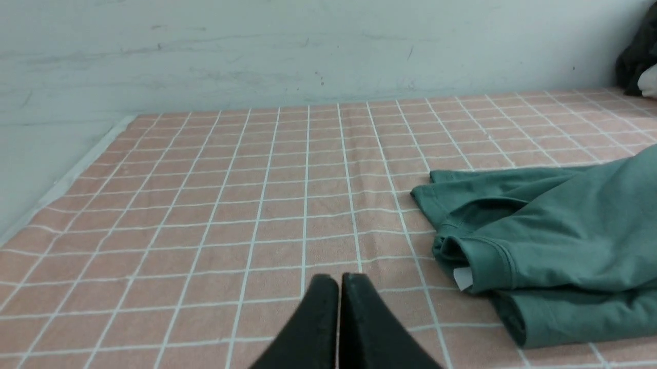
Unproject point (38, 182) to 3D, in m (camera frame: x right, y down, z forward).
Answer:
(-0.366, -0.010, 0.583)

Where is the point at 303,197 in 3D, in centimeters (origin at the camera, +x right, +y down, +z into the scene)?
(-3.0, 0.8, 49.5)

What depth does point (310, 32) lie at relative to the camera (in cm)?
72.3

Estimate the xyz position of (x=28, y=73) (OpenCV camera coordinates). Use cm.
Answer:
(-48.5, -18.8, 74.5)

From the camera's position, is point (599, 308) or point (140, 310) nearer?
point (599, 308)

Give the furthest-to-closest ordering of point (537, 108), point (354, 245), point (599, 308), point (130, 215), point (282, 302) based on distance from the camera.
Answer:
1. point (537, 108)
2. point (130, 215)
3. point (354, 245)
4. point (282, 302)
5. point (599, 308)

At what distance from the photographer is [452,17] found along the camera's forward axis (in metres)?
0.715

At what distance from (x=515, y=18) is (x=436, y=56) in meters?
0.129

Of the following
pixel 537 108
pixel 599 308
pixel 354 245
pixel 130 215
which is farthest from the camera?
pixel 537 108

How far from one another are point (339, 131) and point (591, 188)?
1.123ft

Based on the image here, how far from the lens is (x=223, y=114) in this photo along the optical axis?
0.753 meters

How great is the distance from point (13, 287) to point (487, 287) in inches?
14.87

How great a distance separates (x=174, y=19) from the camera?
709mm

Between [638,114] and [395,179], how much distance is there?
39.3 cm

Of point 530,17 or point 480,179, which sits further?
point 530,17

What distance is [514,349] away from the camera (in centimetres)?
30.1

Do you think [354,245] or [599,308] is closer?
[599,308]

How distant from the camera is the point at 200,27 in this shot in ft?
2.349

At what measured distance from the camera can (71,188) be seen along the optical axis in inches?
21.37

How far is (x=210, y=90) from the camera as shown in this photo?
0.768 m

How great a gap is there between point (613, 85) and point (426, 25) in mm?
332

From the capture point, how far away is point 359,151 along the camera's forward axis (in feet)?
1.948

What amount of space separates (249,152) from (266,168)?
5.9 centimetres
